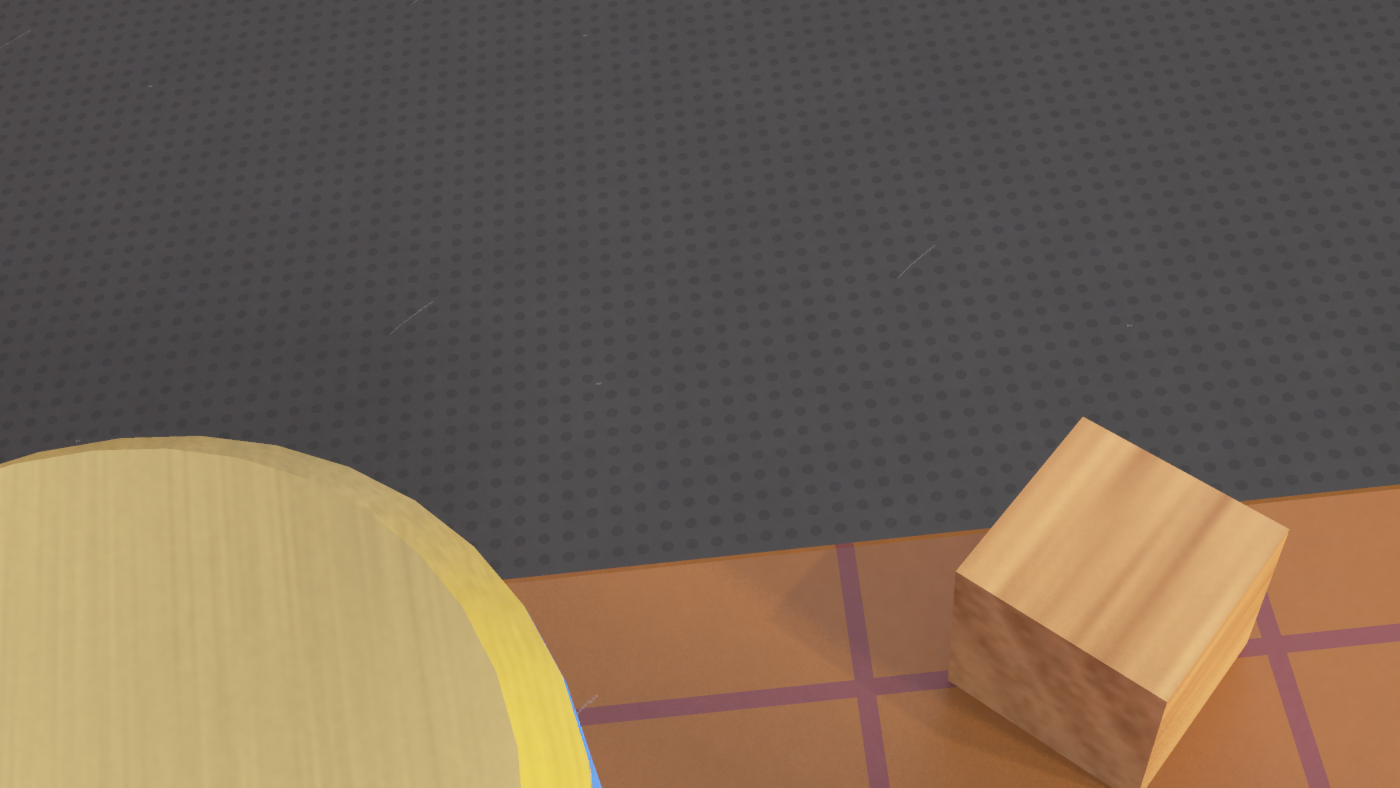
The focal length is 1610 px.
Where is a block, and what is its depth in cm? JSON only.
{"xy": [1109, 604], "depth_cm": 19.6}
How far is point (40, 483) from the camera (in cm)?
11.9
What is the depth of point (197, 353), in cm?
112.5
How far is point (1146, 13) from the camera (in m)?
1.25
